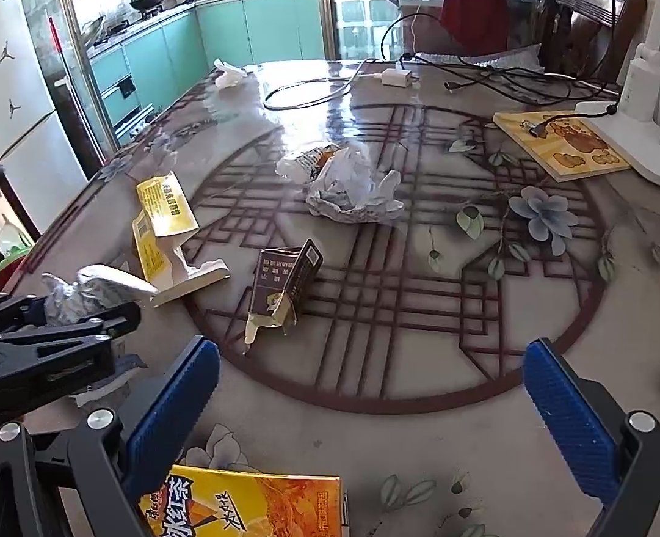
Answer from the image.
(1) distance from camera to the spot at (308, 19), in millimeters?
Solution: 2218
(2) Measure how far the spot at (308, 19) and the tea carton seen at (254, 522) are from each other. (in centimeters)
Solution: 277.9
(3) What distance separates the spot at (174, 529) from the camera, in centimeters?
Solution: 14.9
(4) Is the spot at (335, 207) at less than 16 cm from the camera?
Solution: No
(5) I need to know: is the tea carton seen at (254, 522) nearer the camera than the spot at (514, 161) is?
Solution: Yes
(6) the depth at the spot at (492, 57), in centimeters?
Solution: 83.0
